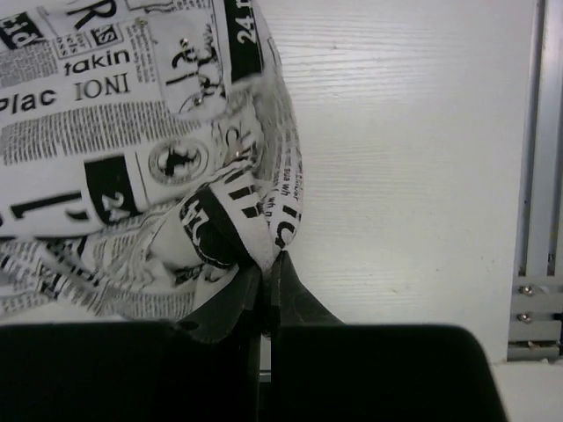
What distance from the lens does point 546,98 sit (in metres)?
0.330

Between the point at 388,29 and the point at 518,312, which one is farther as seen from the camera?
the point at 518,312

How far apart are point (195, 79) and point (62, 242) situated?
180mm

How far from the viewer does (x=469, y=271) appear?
0.339 metres

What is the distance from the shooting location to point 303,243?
331mm

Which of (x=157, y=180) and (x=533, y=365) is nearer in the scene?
(x=157, y=180)

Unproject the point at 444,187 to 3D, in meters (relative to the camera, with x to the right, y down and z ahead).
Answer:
(0.154, -0.025, 0.329)

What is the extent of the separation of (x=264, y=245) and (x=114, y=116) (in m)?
0.224

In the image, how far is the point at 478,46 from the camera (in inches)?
12.38

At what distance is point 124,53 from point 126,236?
159 mm

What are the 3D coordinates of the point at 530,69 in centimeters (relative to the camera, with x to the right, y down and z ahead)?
(23.2, -13.5, 32.2)

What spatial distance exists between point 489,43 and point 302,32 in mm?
172

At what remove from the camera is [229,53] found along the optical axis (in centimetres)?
30.1

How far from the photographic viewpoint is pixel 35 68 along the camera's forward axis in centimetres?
29.1

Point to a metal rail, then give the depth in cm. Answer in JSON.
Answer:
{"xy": [538, 176], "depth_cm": 34.0}

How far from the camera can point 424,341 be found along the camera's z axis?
32 mm

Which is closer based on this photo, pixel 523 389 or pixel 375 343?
pixel 375 343

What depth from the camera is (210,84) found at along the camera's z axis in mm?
304
